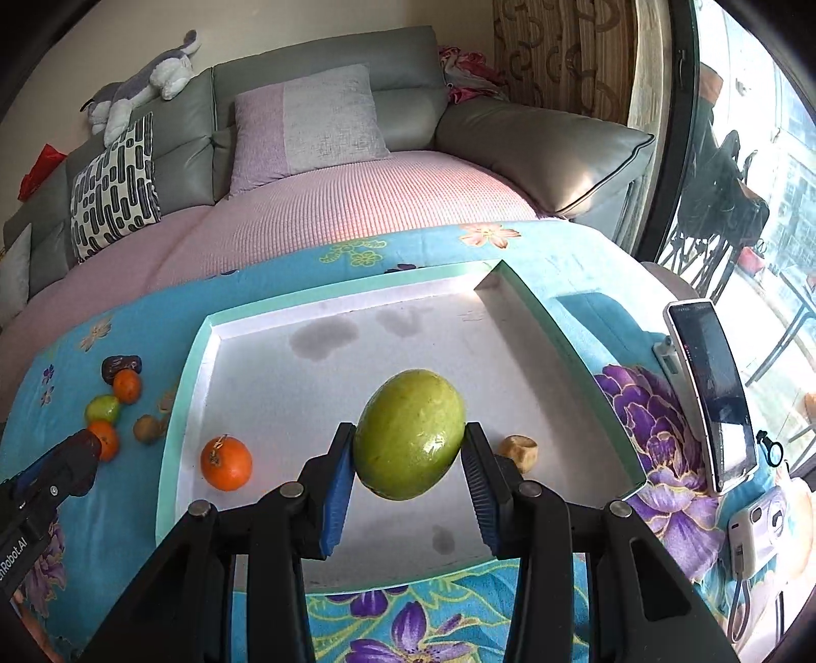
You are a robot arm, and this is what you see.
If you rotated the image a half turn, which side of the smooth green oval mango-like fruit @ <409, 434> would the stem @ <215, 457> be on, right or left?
Right
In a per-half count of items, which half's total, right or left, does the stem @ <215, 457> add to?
Left
